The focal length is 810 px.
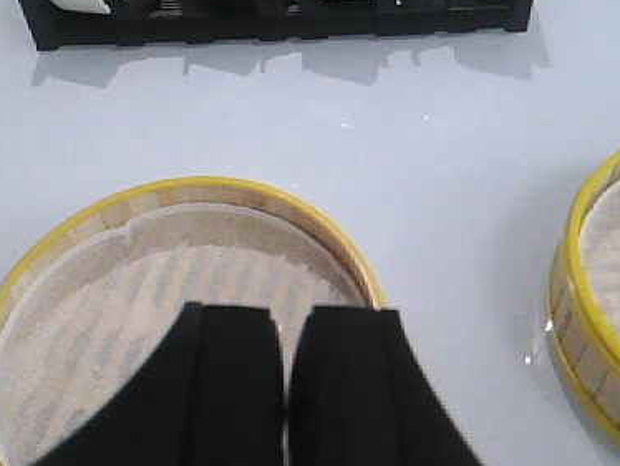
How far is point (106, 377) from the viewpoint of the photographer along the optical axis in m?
0.463

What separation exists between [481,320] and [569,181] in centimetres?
13.1

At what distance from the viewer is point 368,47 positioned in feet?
2.143

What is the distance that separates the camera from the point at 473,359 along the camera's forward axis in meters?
0.487

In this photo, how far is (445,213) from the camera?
55.2cm

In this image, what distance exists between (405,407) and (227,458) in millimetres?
22

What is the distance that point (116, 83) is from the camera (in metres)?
0.639

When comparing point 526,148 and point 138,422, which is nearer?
point 138,422

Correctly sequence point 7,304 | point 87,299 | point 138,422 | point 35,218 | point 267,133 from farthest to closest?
1. point 267,133
2. point 35,218
3. point 87,299
4. point 7,304
5. point 138,422

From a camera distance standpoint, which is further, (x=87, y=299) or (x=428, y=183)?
(x=428, y=183)

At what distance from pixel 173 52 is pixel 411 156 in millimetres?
221

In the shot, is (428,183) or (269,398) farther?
(428,183)

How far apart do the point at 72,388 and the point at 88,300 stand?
0.056 metres

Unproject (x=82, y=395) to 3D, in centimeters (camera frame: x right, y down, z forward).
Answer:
(-12.6, 9.0, 45.6)

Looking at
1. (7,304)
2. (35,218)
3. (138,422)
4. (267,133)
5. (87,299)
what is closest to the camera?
(138,422)

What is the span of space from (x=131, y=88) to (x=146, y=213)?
169mm

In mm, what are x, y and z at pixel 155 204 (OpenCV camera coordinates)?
(-96, -18, 503)

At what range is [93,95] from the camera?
0.632m

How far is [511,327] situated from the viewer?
1.633ft

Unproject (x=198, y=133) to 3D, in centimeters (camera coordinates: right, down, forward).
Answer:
(-8.4, -7.5, 60.4)

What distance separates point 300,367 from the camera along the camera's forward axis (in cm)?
10.6

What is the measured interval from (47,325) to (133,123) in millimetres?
193

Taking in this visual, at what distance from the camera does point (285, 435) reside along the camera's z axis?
9.2 cm
